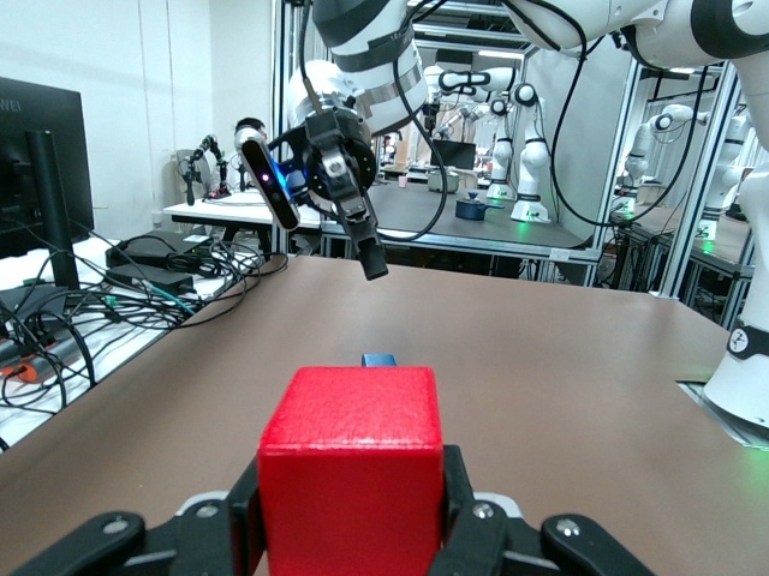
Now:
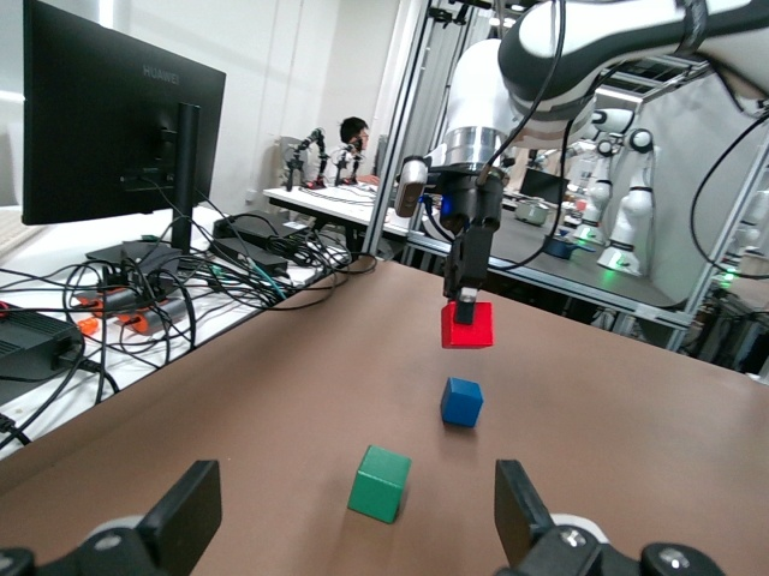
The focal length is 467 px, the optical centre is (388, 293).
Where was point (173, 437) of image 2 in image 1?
[75, 480]
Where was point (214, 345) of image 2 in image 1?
[116, 377]
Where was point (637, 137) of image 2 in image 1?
[521, 92]
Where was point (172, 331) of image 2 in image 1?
[66, 373]
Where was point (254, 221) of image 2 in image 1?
[150, 242]
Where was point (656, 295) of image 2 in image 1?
[567, 238]
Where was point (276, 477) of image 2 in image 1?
[194, 492]
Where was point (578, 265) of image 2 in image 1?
[493, 224]
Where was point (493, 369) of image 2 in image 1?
[412, 338]
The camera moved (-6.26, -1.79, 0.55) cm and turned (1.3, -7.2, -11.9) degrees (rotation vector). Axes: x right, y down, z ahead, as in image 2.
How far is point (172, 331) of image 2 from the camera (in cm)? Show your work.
Same point in image 1: (66, 373)
Lens distortion: small
With the camera's turn undone = (66, 373) rotated by (-1.3, 7.2, 11.9) degrees = (135, 320)
Shift in x = 135 - 172 = -37 px
Pixels from centre = 135 - 388 = -253 px
Depth = (focal length * move right - pixels from centre * move ahead) / shift = (467 * (-6.26) - (-253) * 0.55) / (-37) = (-2923.42 - (-139.15)) / (-37) = -2784.27 / (-37) = 75.3 cm
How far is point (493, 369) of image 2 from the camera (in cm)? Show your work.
Same point in image 1: (412, 338)
Lens distortion: small
With the camera's turn undone = (412, 338) rotated by (-1.3, 7.2, 11.9) degrees = (460, 360)
Shift in x = 460 - 493 = -33 px
Pixels from centre = 460 - 388 = 72 px
Depth = (focal length * move right - pixels from centre * move ahead) / shift = (467 * (-6.26) - 72 * 0.55) / (-33) = (-2923.42 - 39.6) / (-33) = -2963.02 / (-33) = 89.8 cm
